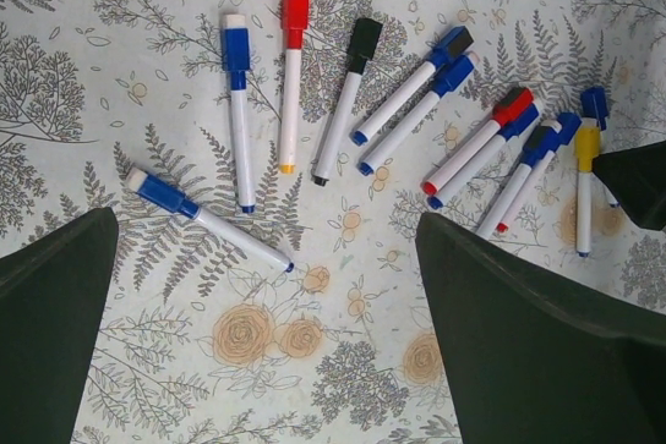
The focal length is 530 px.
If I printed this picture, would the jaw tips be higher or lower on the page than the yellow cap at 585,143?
lower
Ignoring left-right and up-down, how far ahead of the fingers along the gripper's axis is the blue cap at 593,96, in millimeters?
211
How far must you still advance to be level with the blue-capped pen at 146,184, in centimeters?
8.4
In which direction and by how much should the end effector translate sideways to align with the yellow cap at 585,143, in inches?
right by 9.4
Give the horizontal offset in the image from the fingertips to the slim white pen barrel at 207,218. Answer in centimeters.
left by 3.7
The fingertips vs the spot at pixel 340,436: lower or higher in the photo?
higher
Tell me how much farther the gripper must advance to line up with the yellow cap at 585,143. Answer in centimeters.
18.5
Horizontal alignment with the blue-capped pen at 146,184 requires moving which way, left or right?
left
